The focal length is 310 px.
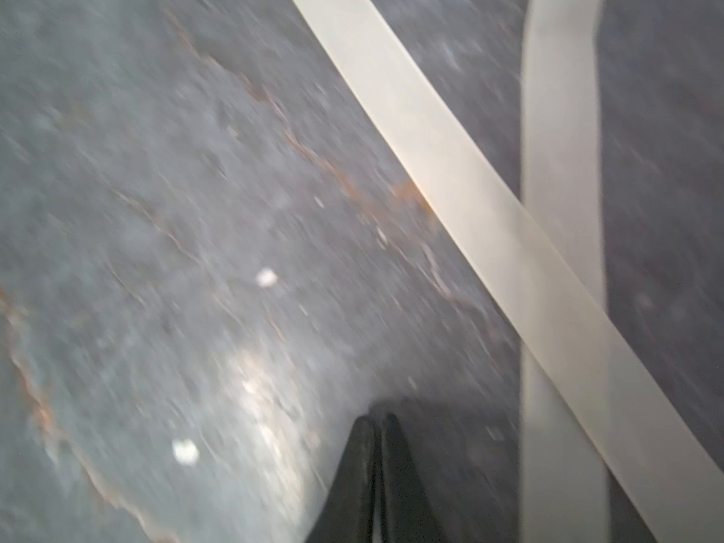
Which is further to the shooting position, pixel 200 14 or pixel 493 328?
pixel 200 14

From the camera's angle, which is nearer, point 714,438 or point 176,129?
point 714,438

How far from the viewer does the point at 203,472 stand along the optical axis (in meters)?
0.108

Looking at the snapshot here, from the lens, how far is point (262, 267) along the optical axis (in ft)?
0.366

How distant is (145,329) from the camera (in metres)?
0.115

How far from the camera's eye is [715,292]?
0.092 metres

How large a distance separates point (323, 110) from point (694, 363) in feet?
0.470

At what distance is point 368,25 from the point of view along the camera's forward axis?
11.5cm

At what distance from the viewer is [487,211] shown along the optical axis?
0.103 meters

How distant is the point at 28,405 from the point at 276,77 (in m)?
0.141

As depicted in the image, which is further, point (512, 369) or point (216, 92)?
point (216, 92)

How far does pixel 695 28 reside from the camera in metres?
0.099

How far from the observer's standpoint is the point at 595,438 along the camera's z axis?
9.2 centimetres

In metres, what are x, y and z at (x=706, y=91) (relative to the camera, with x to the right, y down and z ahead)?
(0.116, -0.056, 0.097)

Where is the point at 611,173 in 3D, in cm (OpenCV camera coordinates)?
(8.3, -3.1, 9.9)

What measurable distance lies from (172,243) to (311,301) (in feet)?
0.183

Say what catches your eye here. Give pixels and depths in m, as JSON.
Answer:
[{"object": "grey table", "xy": [133, 236], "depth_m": 0.119}]
